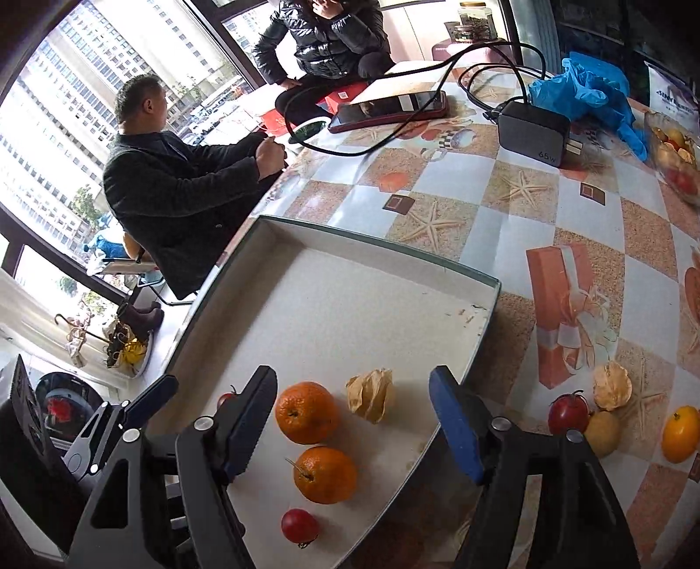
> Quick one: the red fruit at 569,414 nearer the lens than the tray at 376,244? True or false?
True
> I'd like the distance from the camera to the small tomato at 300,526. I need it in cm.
About 11.5 centimetres from the camera.
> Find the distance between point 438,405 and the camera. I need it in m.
Depth: 0.099 metres.
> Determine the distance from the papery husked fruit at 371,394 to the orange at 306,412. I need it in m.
roughly 0.036 metres
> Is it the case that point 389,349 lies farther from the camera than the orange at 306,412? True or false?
True
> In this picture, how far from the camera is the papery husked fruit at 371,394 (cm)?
Roughly 13.7 centimetres from the viewpoint.
